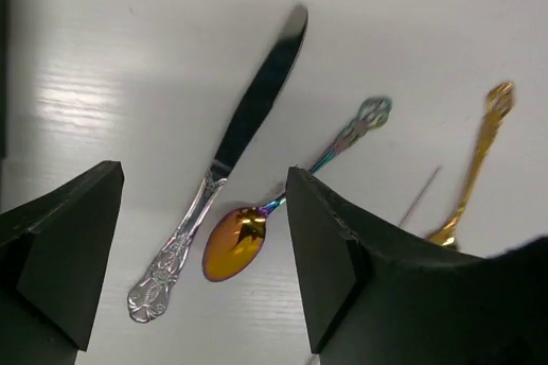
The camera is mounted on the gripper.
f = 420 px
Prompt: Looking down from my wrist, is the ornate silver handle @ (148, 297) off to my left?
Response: yes

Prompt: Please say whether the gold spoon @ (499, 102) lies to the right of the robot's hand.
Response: yes

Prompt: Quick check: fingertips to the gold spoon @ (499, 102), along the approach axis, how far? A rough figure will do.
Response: 11 cm

